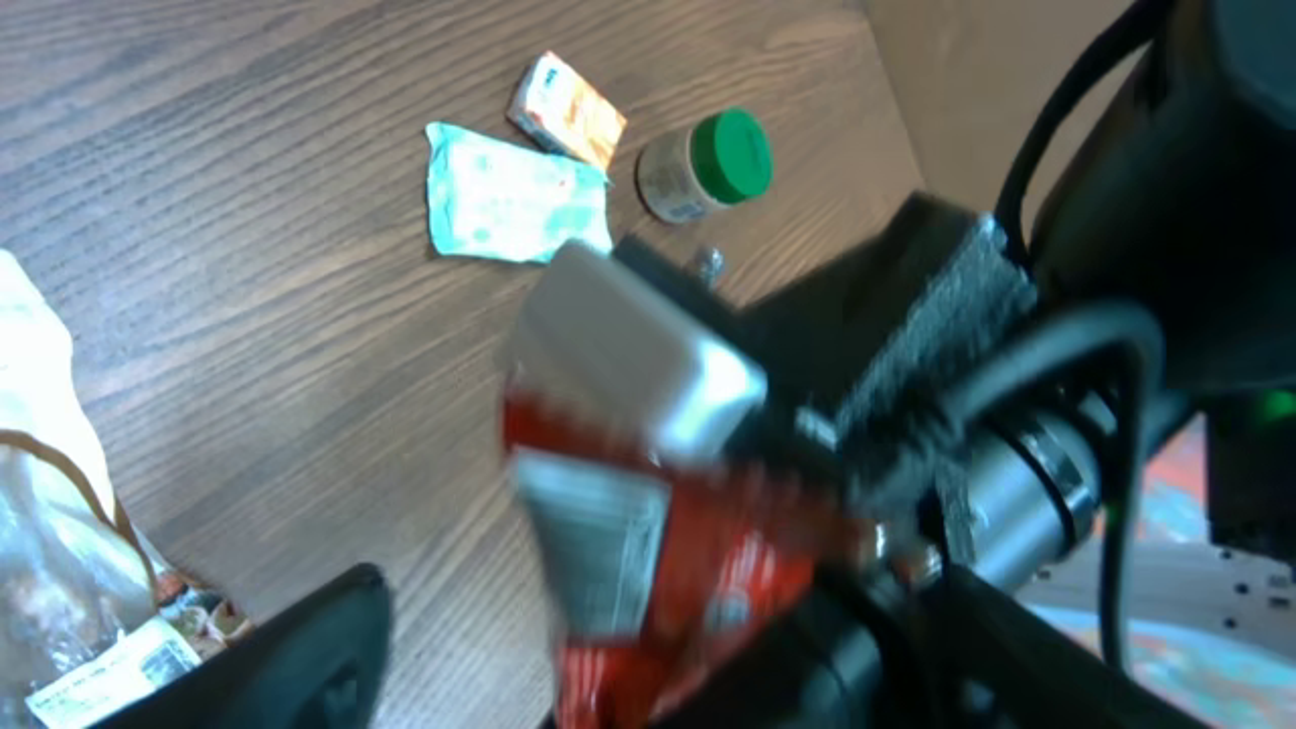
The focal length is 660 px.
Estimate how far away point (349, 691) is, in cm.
8.3
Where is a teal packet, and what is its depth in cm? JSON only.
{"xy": [515, 199], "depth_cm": 41.2}
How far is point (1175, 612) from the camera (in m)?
0.340
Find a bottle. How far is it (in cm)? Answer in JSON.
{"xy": [703, 171], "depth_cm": 46.9}
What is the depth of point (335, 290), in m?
0.354
